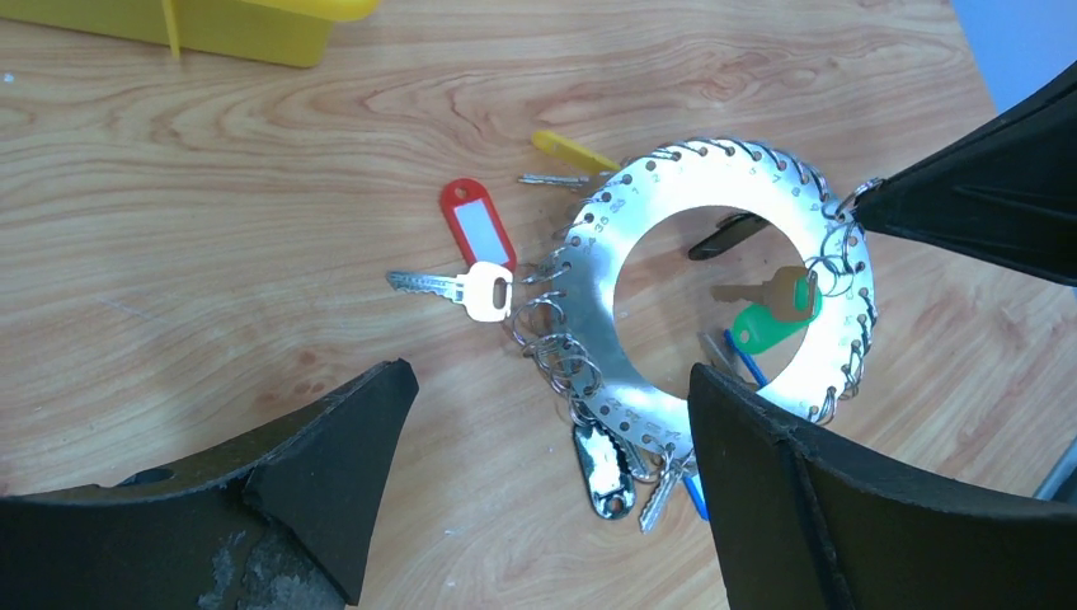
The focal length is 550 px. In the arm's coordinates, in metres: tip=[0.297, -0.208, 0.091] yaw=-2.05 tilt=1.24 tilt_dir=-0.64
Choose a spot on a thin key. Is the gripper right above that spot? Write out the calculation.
Thin key: at (469, 289)
Where the gripper would land: (451, 408)
Offset right in the picture ≈ 0.001 m
Offset up in the picture ≈ 0.049 m
Picture right, in the arm's axes = (cos(yaw), sin(yaw)) = (cos(-2.05), sin(-2.05)) = (-0.461, -0.887)
Picture up, in the arm's axes = (-sin(yaw), cos(yaw)) = (0.887, -0.461)
Move = offset right × picture right + offset up × picture up = 0.001 × (-0.461, -0.887) + 0.049 × (0.887, -0.461) = (0.043, -0.023) m
New position = tip + move = (0.297, -0.208) + (0.043, -0.023) = (0.340, -0.231) m
Distance to move = √(0.043² + (-0.023)²) = 0.049 m
Lined up (within 0.02 m)? 0.049 ≥ 0.02, so no
